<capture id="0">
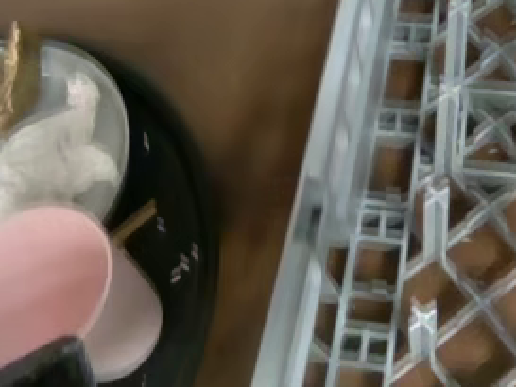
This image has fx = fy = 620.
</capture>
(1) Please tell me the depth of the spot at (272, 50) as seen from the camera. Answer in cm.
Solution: approx. 43.3 centimetres
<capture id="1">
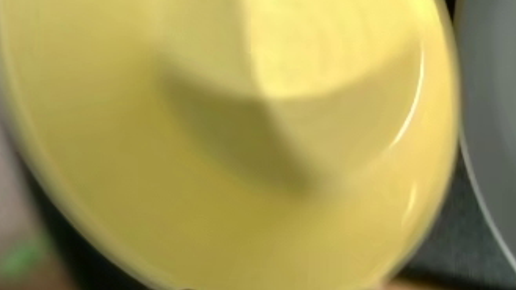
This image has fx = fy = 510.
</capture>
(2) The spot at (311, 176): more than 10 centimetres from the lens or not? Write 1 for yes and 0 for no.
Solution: 1
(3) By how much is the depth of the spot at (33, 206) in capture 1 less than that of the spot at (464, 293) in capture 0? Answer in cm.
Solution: 7.0 centimetres
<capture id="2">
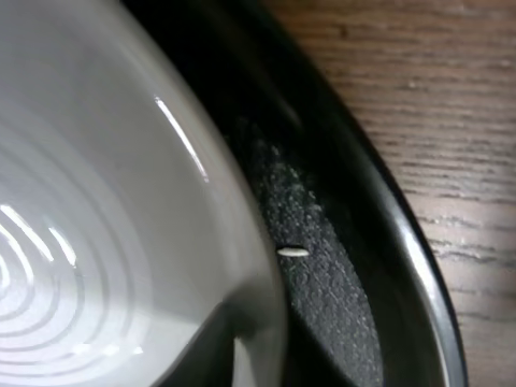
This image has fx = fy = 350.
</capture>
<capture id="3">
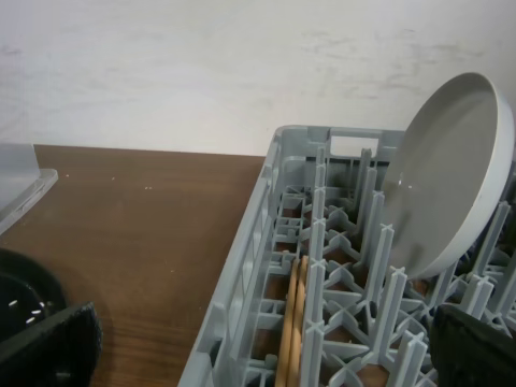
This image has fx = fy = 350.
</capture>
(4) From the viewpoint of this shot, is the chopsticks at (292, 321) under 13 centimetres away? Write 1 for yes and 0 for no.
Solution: 0
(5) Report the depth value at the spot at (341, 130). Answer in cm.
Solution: approx. 47.8 centimetres
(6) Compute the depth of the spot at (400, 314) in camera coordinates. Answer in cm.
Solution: approx. 29.9 centimetres
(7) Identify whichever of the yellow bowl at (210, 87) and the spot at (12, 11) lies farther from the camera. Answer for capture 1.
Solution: the yellow bowl at (210, 87)
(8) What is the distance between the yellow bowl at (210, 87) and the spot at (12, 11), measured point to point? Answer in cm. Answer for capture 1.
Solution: approx. 5.6 centimetres
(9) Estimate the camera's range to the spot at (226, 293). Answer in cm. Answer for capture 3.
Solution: approx. 21.1 centimetres
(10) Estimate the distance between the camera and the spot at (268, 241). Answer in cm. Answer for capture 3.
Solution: approx. 34.2 centimetres
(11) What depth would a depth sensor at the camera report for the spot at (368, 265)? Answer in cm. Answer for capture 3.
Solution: approx. 36.2 centimetres
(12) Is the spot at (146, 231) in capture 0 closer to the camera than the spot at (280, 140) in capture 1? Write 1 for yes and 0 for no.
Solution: 0
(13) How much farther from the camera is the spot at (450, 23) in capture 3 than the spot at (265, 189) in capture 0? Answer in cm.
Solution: 12.3 centimetres
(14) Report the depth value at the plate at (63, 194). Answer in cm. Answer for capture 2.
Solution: approx. 8.9 centimetres
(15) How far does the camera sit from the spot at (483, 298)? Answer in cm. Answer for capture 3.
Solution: approx. 23.5 centimetres
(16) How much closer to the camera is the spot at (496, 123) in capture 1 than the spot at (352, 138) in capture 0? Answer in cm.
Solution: 18.8 centimetres
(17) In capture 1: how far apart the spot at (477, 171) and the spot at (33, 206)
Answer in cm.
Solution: approx. 20.2 centimetres
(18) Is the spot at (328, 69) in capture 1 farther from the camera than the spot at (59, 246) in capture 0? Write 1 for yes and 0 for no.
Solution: 0
